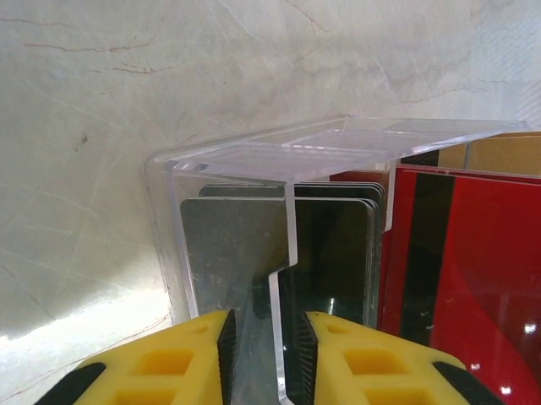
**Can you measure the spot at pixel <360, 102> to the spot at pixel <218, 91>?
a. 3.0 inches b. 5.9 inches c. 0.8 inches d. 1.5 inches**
a

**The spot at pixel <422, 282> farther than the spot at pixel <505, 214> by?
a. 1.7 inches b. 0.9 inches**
b

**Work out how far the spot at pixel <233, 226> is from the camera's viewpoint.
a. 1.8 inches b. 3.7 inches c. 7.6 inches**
b

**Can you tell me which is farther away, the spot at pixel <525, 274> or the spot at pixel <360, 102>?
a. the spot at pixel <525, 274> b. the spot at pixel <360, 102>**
b

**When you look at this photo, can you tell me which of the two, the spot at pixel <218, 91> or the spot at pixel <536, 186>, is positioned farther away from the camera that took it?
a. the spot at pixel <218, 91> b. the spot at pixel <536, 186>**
a

